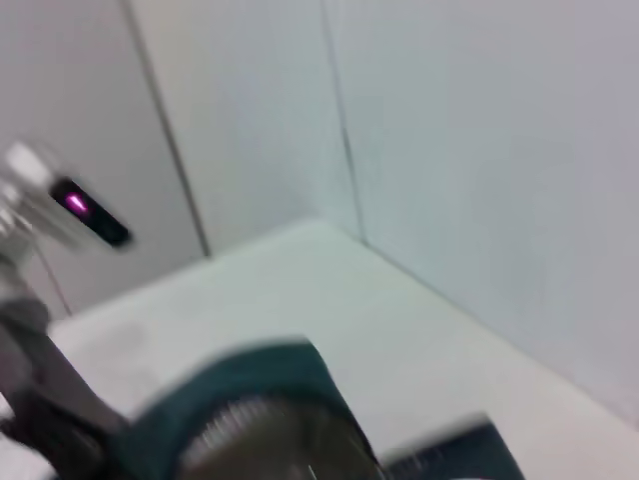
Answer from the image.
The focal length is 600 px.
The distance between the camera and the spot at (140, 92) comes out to 138.7 centimeters.
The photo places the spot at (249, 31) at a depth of 79.0 centimeters.
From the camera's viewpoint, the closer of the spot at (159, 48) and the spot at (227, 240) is the spot at (159, 48).
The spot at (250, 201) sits 111.1 centimeters from the camera.
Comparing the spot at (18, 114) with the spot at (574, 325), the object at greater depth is the spot at (18, 114).
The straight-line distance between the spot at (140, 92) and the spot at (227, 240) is 39.0 centimeters.
